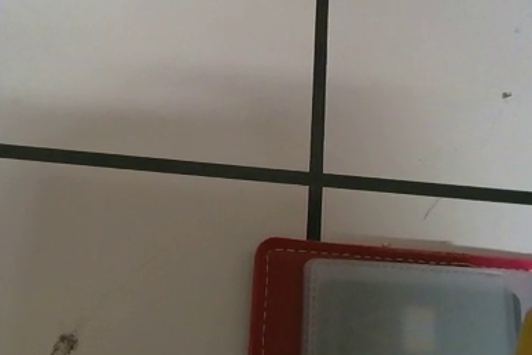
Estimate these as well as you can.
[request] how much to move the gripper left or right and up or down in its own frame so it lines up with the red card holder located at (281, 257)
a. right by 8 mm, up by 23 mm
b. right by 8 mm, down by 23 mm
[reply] b.
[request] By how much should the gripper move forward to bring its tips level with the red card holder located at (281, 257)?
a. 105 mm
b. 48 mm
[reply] b.
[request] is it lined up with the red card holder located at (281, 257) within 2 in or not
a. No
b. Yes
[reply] b.
